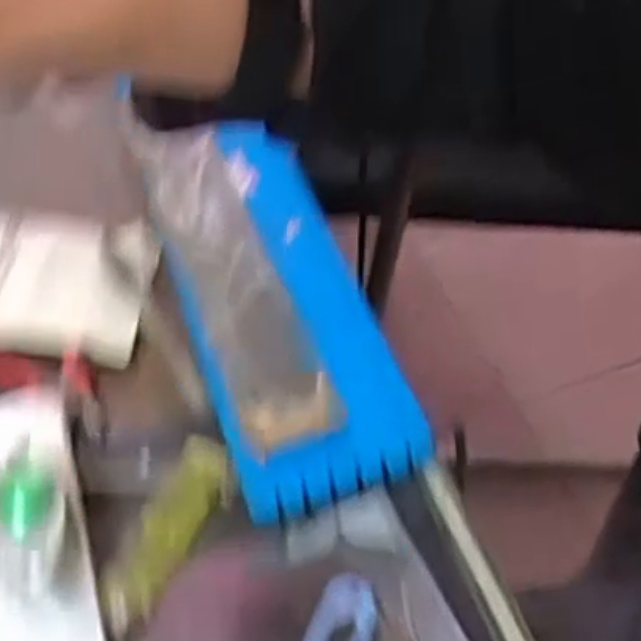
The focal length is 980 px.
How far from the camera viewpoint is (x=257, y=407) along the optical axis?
432mm

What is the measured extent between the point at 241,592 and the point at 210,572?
0.61 inches

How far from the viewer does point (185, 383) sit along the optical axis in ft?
1.51

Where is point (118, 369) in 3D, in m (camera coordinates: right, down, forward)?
(-0.095, 0.022, 0.480)

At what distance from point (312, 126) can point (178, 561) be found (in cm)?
18.4

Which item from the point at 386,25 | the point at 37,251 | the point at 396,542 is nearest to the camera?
the point at 386,25

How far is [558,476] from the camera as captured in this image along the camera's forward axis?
3.729 feet

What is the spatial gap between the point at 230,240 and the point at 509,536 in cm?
71.3

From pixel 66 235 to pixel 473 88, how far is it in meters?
0.23

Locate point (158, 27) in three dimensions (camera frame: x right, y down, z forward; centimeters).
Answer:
(-6.0, -10.7, 35.6)

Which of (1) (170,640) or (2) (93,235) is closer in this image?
(1) (170,640)

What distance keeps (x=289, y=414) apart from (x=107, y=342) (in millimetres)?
110

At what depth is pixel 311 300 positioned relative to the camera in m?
0.47

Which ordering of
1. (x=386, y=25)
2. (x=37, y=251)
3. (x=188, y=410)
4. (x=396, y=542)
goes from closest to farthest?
(x=386, y=25), (x=396, y=542), (x=188, y=410), (x=37, y=251)

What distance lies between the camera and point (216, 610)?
1.288 feet

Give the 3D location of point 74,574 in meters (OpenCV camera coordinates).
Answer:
(-0.092, 0.095, 0.396)

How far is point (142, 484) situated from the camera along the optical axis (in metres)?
0.44

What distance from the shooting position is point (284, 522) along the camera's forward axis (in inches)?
16.32

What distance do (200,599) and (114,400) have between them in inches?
4.46

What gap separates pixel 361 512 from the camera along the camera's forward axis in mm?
418

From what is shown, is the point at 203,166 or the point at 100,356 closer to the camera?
the point at 100,356

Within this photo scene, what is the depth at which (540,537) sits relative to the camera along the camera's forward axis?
1.10 metres

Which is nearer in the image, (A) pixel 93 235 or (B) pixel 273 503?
(B) pixel 273 503
